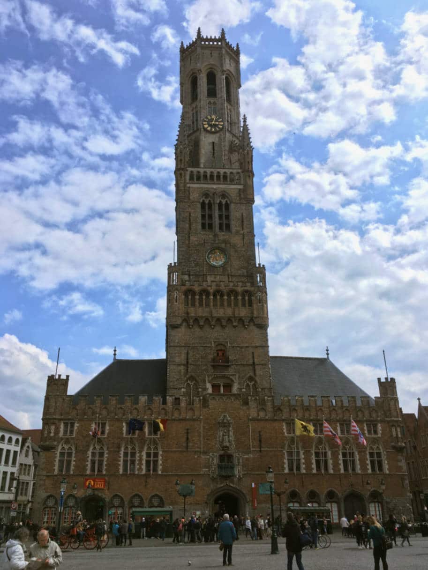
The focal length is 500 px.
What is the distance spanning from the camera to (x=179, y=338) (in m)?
48.7

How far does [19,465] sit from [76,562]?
4523 cm

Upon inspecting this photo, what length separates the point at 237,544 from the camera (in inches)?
1120

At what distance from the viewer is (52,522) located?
41500mm

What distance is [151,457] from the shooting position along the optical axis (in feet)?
143

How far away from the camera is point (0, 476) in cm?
5456

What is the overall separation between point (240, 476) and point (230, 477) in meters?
0.92

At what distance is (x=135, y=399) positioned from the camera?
46875 mm

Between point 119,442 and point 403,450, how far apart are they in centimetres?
2585

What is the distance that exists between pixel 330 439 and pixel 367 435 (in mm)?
3458

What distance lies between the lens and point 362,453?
4556 cm

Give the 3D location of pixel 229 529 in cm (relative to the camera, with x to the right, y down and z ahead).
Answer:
(53, 866, 1770)

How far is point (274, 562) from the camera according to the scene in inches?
730

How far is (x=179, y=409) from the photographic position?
45.3m

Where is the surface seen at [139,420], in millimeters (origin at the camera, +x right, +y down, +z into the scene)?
(-6173, 11331, 41594)

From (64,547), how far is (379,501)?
94.7 feet

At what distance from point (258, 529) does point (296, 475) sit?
12129mm

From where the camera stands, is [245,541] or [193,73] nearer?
[245,541]

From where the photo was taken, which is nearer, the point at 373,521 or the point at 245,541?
the point at 373,521

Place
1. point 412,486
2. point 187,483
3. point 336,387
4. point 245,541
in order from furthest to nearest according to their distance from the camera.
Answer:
point 412,486
point 336,387
point 187,483
point 245,541

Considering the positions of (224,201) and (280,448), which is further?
(224,201)

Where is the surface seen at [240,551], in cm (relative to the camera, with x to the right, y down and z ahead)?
(127, 1272, 2377)

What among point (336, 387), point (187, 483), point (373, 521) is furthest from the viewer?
point (336, 387)
